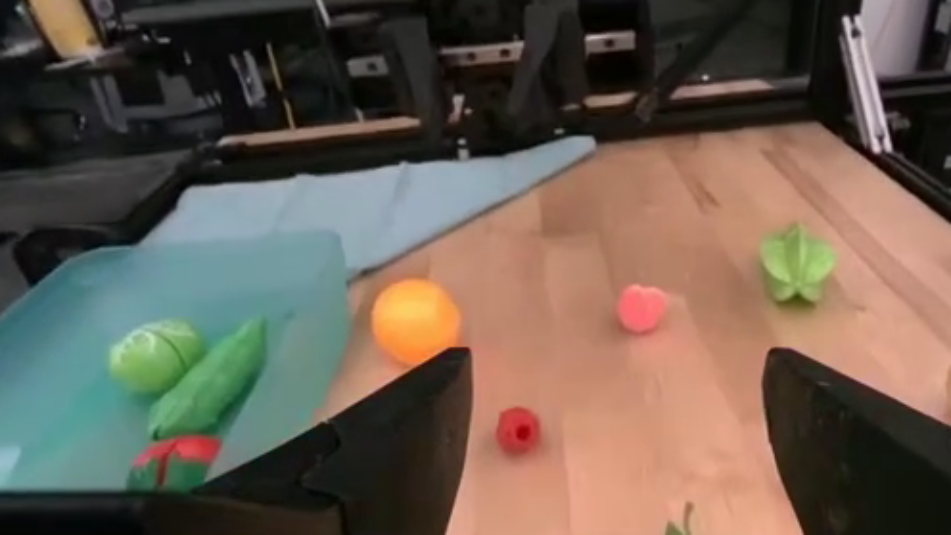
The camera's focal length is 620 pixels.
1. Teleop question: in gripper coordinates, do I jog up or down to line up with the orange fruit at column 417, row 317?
In the gripper's frame, pointing straight at the orange fruit at column 417, row 317 requires the gripper to move down.
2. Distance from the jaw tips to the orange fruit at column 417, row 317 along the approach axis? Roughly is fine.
Around 25 cm forward.
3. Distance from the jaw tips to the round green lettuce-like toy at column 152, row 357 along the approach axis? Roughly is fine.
Around 23 cm forward.
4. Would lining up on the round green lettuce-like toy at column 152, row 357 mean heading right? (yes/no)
No.
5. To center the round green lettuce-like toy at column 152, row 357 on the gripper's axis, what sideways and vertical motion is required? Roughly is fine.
Move the gripper 26 cm left and 12 cm down.
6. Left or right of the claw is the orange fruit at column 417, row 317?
From what I can see, left.
